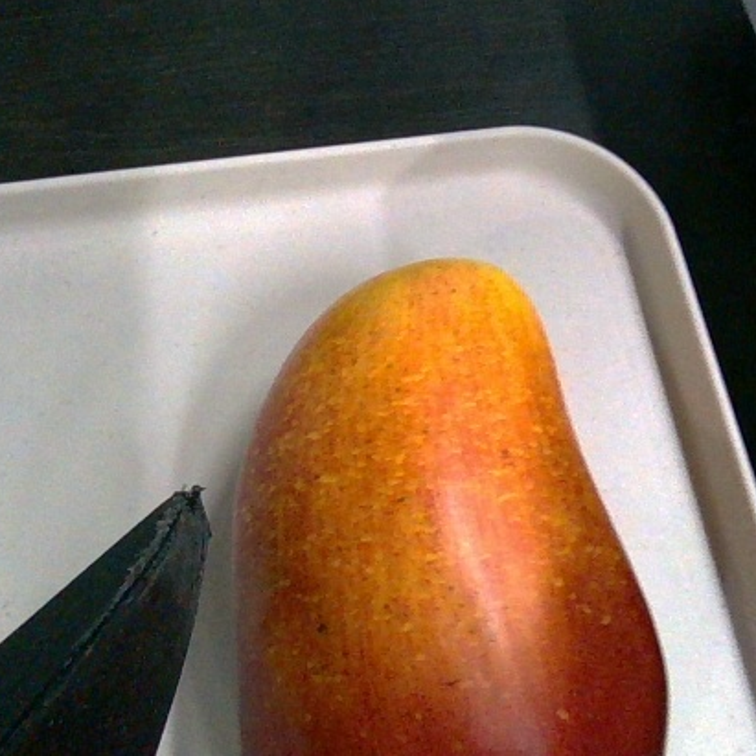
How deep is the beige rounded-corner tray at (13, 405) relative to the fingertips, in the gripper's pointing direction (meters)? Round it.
0.06
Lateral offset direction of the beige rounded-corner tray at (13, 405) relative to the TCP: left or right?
left
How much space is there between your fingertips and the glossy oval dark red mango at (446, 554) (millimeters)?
10
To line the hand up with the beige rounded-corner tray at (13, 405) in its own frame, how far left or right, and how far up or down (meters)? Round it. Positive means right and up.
(-0.10, -0.03)
